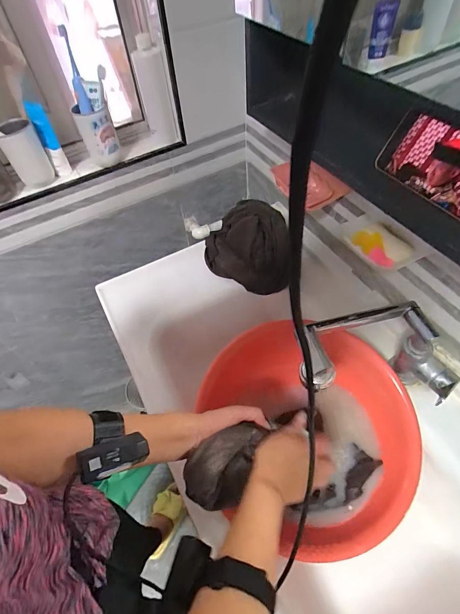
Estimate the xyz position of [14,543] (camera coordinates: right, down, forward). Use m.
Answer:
(-0.158, 0.173, 0.235)

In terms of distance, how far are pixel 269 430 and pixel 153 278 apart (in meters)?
0.488

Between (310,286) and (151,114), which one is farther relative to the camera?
(151,114)

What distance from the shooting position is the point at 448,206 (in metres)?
0.419

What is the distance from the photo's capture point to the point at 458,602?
0.453 m

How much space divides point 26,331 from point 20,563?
0.866 meters

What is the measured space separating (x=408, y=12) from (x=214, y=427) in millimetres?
1214

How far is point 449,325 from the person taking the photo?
57.8 cm

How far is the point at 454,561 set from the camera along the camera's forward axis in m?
0.485

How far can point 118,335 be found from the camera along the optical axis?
72.3 cm

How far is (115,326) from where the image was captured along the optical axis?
28.72 inches

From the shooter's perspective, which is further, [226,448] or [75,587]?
[226,448]

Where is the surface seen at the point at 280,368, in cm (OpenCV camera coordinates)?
(10.0, 12.4, 66.7)

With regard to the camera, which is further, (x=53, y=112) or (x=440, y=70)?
(x=440, y=70)

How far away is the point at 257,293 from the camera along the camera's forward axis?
2.446ft

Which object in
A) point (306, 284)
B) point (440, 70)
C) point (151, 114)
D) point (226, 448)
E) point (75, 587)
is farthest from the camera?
point (440, 70)

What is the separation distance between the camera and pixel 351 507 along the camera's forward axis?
1.770ft

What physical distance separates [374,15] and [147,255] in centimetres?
87.7

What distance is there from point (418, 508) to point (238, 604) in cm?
41.9

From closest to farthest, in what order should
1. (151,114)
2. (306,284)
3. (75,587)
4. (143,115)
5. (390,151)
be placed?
(75,587) → (390,151) → (306,284) → (143,115) → (151,114)

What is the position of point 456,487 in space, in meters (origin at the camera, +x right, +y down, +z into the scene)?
(0.357, 0.286, 0.527)

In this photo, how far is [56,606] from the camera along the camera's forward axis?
26.3 cm

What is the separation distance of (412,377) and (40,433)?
570 mm
